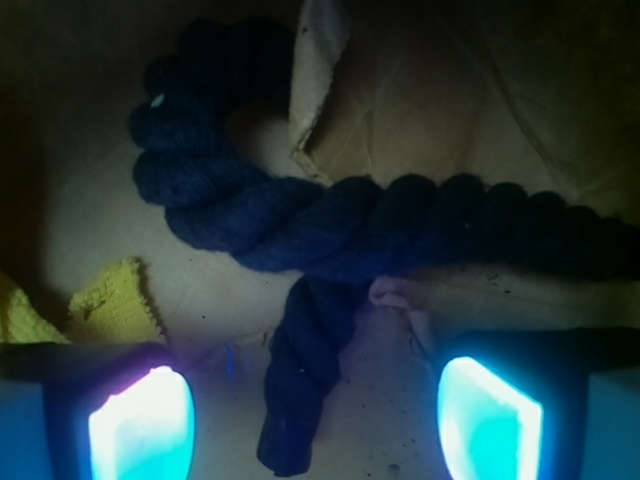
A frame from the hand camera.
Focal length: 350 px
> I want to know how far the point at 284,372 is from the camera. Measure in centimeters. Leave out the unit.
7.5
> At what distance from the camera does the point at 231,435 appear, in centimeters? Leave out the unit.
8.3
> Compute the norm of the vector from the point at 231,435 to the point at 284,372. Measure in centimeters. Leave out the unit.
2.6
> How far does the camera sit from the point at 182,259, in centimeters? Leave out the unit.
8.6
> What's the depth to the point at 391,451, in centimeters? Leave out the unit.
8.1
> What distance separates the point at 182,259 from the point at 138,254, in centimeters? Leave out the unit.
1.2
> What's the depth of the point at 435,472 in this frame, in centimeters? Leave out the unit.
8.0
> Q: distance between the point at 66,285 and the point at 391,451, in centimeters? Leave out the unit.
9.4
